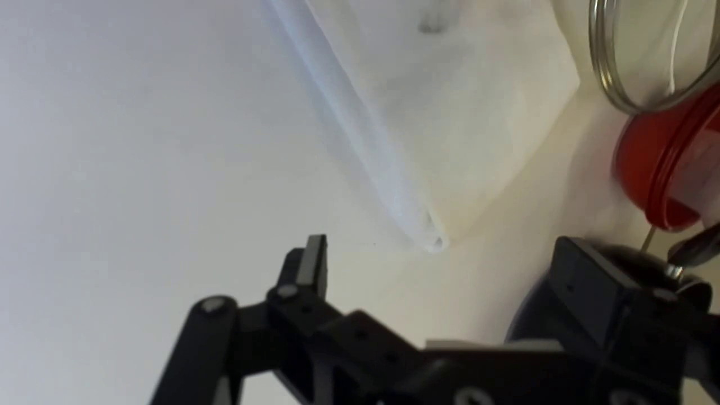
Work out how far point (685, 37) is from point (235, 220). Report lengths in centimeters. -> 48.0 cm
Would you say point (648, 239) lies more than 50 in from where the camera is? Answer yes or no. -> No
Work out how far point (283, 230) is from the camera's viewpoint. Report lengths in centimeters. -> 27.8 cm
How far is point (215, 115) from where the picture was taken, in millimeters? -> 224 mm
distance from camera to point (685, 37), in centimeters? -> 42.6 cm
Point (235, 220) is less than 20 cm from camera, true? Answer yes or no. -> No
